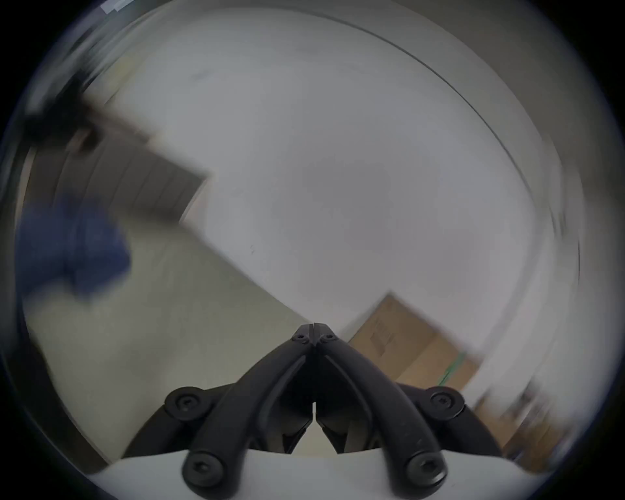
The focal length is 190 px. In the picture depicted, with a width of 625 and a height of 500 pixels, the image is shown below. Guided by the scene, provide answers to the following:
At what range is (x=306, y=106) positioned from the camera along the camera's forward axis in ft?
3.568

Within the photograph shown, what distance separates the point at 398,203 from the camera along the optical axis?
113.5 centimetres

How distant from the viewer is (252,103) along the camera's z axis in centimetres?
108.2

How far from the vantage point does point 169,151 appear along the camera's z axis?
109.6 cm

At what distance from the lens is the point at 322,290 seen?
118.1 centimetres

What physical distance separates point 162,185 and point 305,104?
1.106 metres

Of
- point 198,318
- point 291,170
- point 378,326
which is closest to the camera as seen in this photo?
point 198,318

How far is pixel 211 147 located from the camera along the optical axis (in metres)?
1.107

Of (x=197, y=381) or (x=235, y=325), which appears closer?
(x=197, y=381)

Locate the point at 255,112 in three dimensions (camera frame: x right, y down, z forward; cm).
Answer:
(-42.2, -102.7, 109.0)

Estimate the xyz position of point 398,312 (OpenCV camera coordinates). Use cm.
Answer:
(47.6, 34.3, 90.9)

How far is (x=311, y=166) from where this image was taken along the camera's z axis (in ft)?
3.684

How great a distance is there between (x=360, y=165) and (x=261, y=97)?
3.110 feet

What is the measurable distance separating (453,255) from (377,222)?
702mm

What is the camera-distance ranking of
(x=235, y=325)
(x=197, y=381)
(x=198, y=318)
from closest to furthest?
(x=197, y=381)
(x=198, y=318)
(x=235, y=325)

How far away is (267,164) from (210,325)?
1010mm

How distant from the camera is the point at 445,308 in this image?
1186mm

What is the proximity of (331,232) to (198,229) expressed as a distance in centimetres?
93.1

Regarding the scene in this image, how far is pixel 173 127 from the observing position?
1075 mm

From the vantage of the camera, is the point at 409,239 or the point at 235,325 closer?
the point at 235,325

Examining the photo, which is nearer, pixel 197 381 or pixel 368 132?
pixel 197 381

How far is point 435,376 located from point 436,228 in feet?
3.207

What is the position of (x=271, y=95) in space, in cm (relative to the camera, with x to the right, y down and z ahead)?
(-31.4, -119.6, 107.8)
